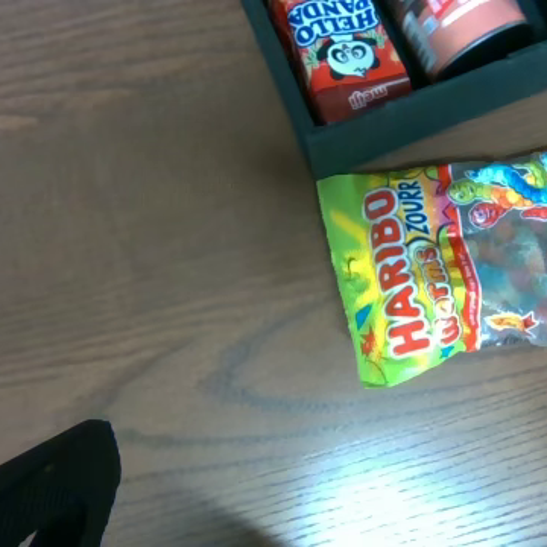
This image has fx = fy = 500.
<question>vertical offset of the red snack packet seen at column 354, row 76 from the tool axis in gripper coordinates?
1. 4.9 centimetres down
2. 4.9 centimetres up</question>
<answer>2.</answer>
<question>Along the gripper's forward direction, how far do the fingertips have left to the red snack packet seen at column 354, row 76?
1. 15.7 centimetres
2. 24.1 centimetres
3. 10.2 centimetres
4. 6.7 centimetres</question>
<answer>2.</answer>
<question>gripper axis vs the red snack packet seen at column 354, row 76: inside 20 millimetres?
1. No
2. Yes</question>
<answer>1.</answer>
